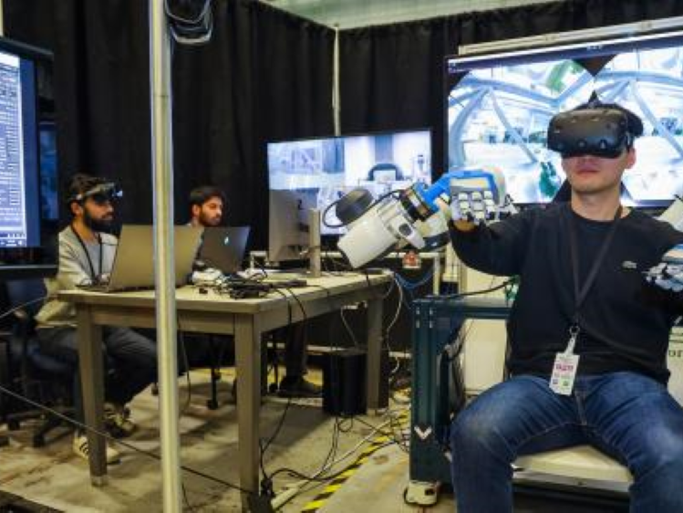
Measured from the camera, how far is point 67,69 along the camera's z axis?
3.09 meters

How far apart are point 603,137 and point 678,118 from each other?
45.4 inches

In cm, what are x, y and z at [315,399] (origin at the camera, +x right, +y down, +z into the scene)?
(-15, 81, 332)

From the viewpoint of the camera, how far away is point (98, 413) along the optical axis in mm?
2055

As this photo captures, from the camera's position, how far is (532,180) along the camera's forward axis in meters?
2.43

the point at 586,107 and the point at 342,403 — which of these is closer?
the point at 586,107

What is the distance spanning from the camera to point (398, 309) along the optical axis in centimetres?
386

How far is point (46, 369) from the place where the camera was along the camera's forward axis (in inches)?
94.6

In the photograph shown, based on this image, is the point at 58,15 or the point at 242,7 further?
the point at 242,7

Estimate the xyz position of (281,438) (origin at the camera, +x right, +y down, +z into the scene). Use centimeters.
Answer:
(-28, 83, 267)

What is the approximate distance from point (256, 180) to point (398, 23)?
1.71m

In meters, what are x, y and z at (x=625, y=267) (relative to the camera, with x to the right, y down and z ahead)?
(0.72, 0.03, 1.54)

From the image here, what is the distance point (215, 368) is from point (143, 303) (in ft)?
4.51

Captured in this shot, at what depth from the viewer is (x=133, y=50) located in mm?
3460

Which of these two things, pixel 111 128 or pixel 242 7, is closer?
pixel 111 128

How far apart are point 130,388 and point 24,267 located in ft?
5.30

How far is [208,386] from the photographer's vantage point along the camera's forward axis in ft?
11.7

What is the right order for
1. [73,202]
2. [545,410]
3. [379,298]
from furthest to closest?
[379,298] → [73,202] → [545,410]

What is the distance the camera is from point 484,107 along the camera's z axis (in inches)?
97.1

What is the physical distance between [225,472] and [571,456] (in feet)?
4.51

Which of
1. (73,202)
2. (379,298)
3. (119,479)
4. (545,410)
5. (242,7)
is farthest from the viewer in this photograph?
(242,7)

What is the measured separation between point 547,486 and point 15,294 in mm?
2247

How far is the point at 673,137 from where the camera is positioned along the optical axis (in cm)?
231
